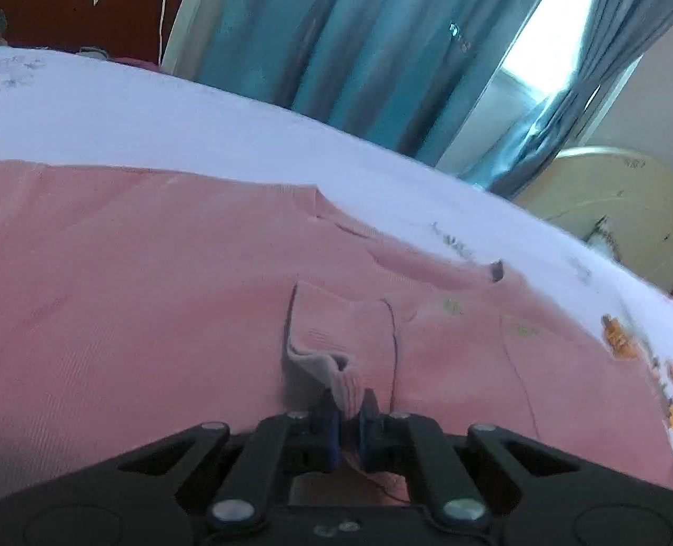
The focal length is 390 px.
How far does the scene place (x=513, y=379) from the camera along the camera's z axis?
8.03 inches

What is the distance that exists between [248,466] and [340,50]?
1216mm

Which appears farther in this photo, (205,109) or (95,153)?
(205,109)

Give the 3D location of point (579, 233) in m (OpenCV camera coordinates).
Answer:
(1.020, -0.188, 1.415)

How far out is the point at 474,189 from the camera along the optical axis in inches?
18.93

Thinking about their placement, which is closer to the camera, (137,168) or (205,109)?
(137,168)

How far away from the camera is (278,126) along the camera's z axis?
0.372 meters

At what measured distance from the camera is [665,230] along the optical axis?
4.439 feet

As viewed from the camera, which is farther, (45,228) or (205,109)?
(205,109)

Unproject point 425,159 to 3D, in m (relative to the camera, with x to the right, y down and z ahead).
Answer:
(0.289, -0.376, 1.219)

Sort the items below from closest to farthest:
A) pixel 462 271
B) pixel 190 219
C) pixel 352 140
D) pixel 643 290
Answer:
pixel 190 219 < pixel 462 271 < pixel 352 140 < pixel 643 290

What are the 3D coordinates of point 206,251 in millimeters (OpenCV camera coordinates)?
(-66, -11, 190)

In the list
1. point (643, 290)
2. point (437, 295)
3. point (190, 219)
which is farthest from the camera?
point (643, 290)

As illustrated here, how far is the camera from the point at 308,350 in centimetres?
16.0

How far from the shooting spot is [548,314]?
29.6 centimetres

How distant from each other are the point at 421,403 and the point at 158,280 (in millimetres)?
130

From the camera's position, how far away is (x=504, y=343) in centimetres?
22.5

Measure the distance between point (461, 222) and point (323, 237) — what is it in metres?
0.190

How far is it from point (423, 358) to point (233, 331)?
0.091 metres

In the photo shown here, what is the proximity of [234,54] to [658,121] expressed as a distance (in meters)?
1.641

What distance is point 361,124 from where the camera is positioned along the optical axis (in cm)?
120.2

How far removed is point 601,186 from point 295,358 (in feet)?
5.304

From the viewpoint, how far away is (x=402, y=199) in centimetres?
35.4
